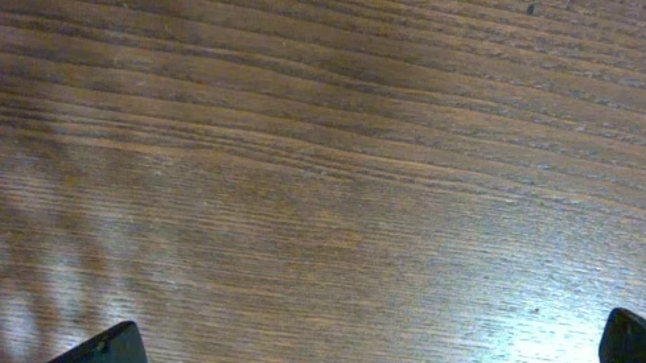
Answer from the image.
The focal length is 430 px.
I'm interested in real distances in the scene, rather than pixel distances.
distance from pixel [279, 135] to pixel [132, 304]? 7.9 cm
distance camera pixel [329, 260] 14.7 cm
Guess how far pixel [448, 8] is from the lens. 12.7 cm
distance from camera to pixel [7, 197]? 14.7 cm
is pixel [279, 135] closer than 7 cm to the camera No
